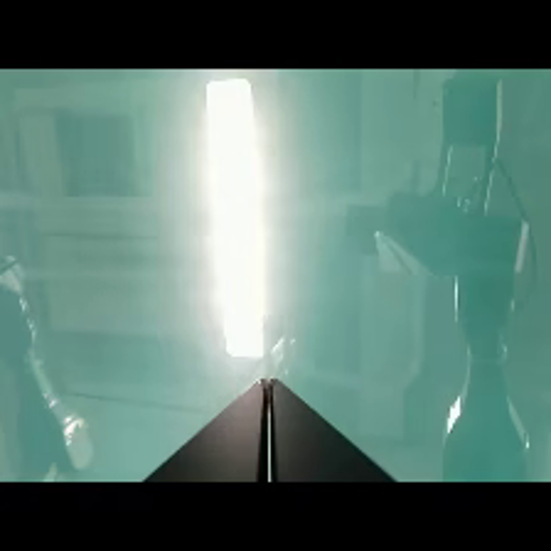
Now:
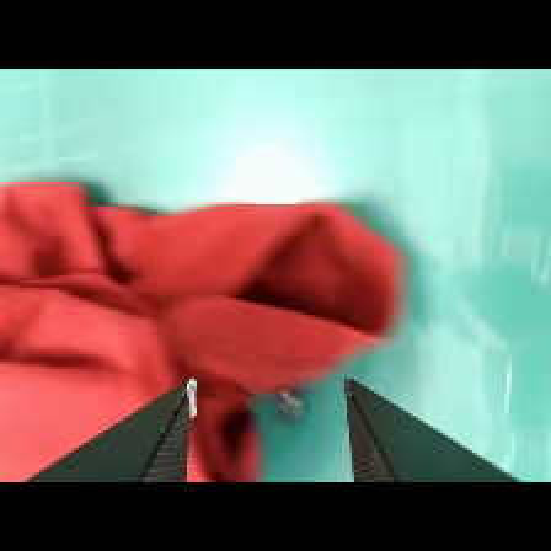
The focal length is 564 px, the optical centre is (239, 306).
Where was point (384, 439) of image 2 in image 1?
on the gripper
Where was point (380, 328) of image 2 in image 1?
moved
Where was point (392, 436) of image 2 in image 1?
on the gripper
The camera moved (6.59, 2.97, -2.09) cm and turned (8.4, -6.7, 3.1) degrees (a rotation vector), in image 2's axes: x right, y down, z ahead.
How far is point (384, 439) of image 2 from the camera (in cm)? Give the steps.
Same point in image 1: it moves with the camera, so can't triangulate
Depth ~ 12.5 cm
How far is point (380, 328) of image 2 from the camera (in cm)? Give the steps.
Same point in image 1: it moved, so can't triangulate
Depth ~ 25.4 cm
